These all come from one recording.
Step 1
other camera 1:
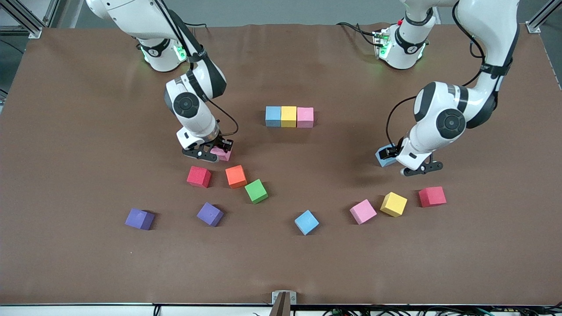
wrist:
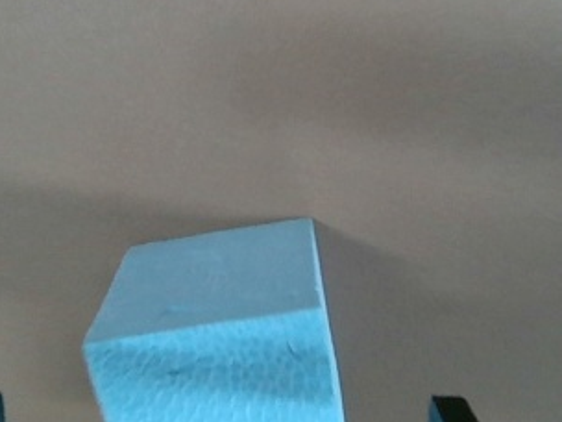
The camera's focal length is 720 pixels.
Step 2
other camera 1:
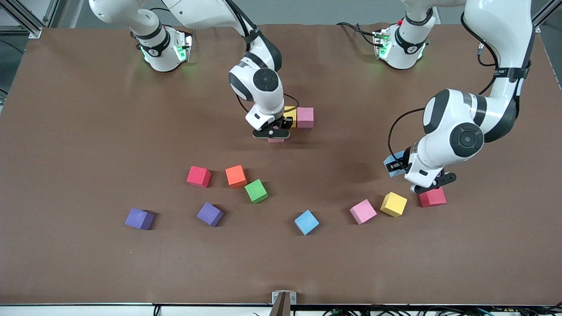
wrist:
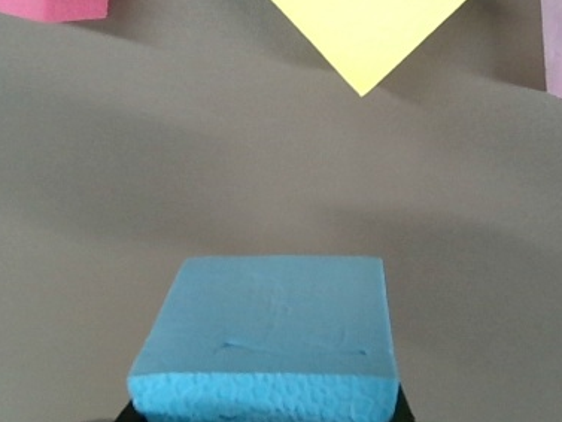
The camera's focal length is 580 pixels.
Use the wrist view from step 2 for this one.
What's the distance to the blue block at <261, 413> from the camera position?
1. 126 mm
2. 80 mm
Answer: 1.
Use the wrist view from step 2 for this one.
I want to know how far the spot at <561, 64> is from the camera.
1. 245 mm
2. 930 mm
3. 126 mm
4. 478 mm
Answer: 1.
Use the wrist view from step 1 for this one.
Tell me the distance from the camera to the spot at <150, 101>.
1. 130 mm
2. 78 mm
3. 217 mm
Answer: 3.
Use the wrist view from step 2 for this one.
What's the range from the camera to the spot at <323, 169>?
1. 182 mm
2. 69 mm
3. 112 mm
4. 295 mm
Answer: 4.
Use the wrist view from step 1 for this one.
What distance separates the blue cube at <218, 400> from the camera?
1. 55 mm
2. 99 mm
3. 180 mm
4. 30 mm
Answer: 3.
